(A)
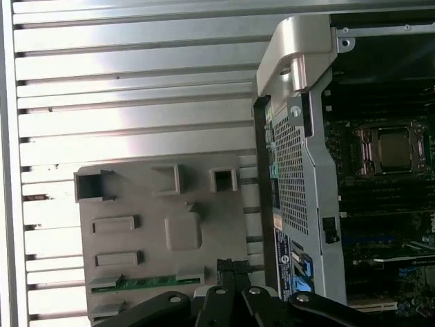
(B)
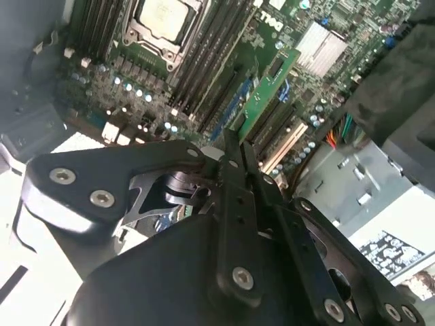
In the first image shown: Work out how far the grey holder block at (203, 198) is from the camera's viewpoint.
It's about 36.6 cm away.
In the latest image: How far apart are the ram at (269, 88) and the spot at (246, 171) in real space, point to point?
Looks like 5.5 cm.
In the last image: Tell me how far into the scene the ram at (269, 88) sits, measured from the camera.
Roughly 15.9 cm.
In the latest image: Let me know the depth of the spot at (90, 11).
The camera is 28.9 cm from the spot at (90, 11).
